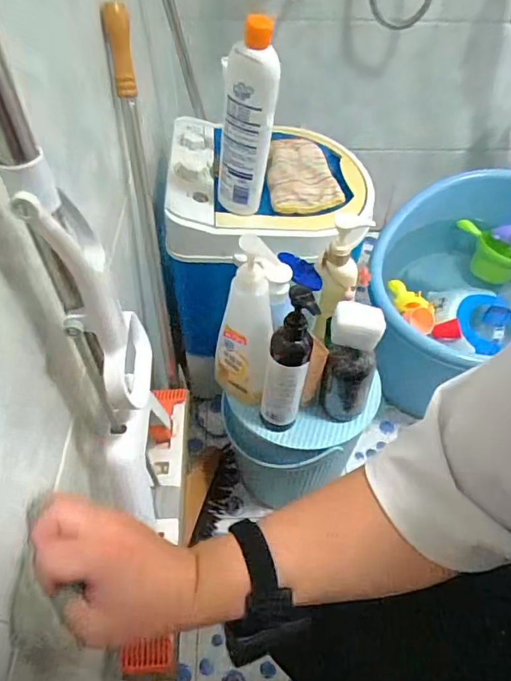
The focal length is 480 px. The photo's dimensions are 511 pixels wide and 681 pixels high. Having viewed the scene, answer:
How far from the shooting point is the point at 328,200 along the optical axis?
785 millimetres

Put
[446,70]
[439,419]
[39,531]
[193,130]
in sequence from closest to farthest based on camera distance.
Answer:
[39,531]
[439,419]
[193,130]
[446,70]

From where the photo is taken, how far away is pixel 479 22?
44.35 inches

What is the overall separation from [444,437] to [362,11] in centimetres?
110.7

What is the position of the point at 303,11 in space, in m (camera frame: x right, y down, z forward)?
(0.108, -0.731, 1.103)

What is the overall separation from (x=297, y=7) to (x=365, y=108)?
0.283 meters

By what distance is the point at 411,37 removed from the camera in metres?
1.112

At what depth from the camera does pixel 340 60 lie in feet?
4.020

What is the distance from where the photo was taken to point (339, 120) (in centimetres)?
128.6

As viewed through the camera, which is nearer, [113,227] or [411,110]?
[113,227]

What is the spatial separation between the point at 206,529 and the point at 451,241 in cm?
87.5

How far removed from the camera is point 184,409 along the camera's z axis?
2.365 feet

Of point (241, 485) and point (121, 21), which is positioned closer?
point (121, 21)

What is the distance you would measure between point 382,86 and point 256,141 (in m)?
0.720

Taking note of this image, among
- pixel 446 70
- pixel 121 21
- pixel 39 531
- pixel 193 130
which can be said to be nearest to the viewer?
pixel 39 531

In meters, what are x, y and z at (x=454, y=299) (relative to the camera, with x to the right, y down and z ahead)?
(0.416, -0.085, 1.005)

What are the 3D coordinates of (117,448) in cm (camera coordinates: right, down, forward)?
(-12.7, 10.1, 44.4)

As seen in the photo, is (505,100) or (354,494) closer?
(354,494)

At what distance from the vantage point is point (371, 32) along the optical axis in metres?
1.157

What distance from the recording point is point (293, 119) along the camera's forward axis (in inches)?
53.66

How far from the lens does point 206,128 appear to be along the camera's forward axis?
90.7 cm

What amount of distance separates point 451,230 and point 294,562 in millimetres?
1029

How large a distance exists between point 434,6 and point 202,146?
2.078ft
